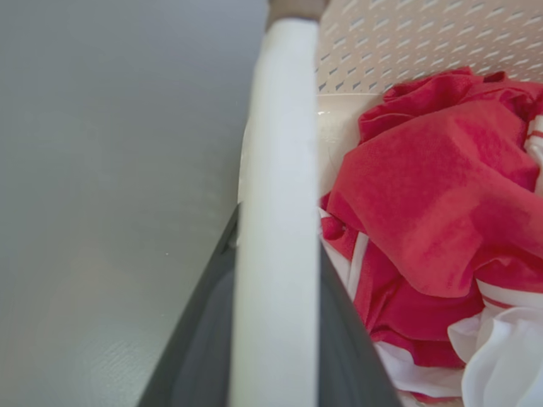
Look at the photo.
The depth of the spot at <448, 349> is 19 cm.
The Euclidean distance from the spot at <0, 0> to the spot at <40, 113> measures 12 cm.
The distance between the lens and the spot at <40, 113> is 25 cm.
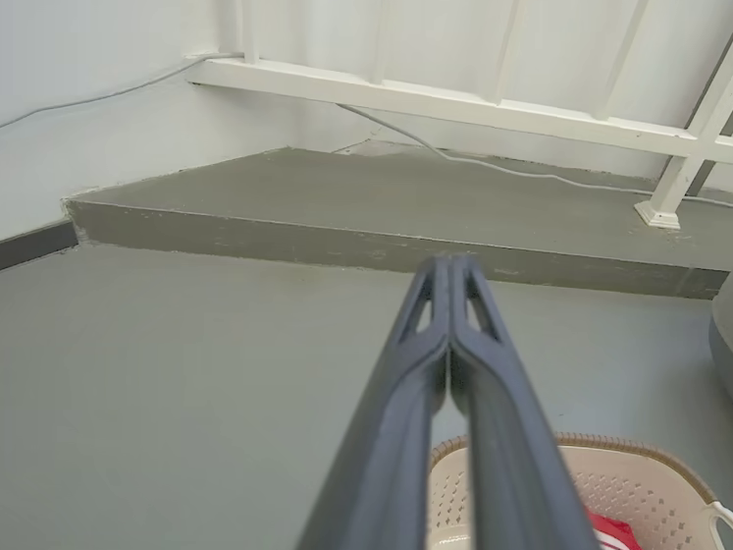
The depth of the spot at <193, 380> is 62 cm.
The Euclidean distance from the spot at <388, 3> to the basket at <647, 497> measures 69 cm.
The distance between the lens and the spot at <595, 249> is 79 cm.
